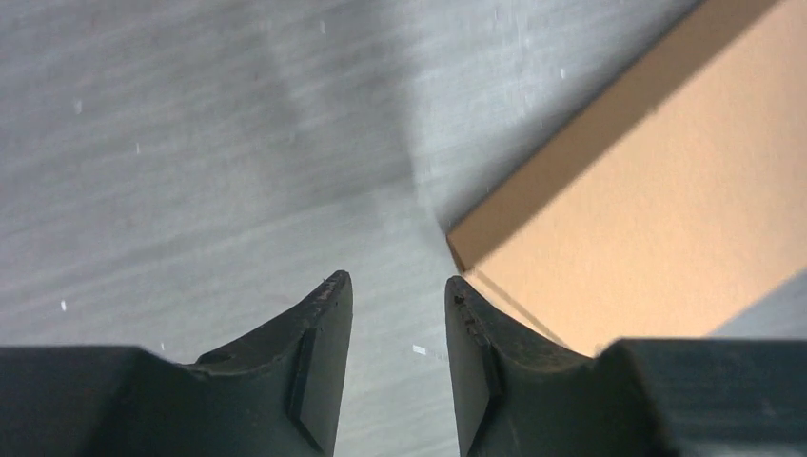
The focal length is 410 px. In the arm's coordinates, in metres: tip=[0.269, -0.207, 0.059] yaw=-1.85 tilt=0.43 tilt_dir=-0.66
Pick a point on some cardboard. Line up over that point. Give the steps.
Cardboard: pixel (647, 209)
Spot straight below the gripper: (381, 225)
Error right in the image ≈ 0.105 m
Error up in the image ≈ 0.015 m
Image right, in the arm's axes = (cos(yaw), sin(yaw)) = (cos(-1.85), sin(-1.85)) = (-0.276, -0.961)
Image up, in the arm's axes = (-sin(yaw), cos(yaw)) = (0.961, -0.276)
Move = error right × image right + error up × image up = 0.105 × (-0.276, -0.961) + 0.015 × (0.961, -0.276) = (-0.015, -0.105) m
Goal = tip + move = (0.269, -0.207) + (-0.015, -0.105) = (0.254, -0.312) m
Length of the move = √((-0.015)² + (-0.105)²) = 0.106 m
Lined up before moving (within 0.02 m)? 0.106 ≥ 0.02, so no
